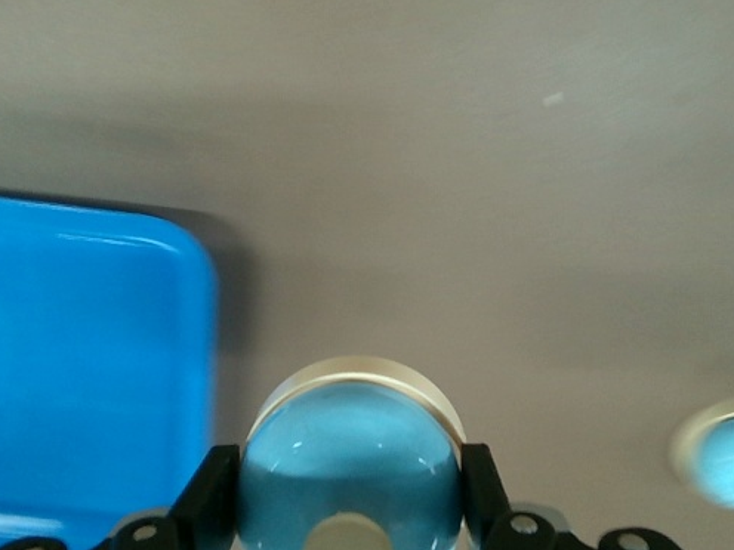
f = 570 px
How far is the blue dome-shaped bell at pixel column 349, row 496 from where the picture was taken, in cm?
About 12.5 centimeters.
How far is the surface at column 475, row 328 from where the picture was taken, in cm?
About 34.8 centimeters.
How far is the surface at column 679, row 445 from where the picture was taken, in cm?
About 36.7 centimeters.
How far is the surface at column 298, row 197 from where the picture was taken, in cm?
About 32.8 centimeters.
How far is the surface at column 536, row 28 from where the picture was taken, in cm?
About 29.7 centimeters.
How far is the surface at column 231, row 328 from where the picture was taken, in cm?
About 35.3 centimeters.
